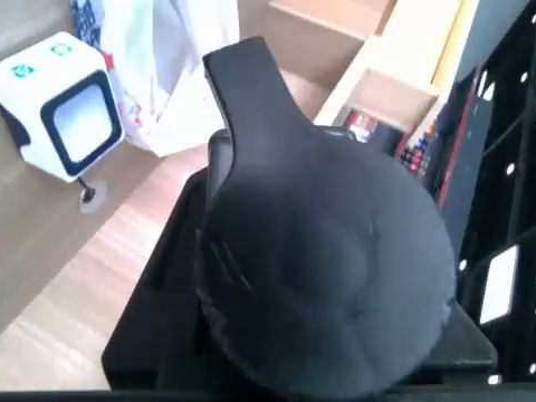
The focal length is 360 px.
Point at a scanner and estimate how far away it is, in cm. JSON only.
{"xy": [60, 117], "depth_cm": 34.0}
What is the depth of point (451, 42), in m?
0.86
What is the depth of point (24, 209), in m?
0.44
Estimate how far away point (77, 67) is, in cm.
33.6
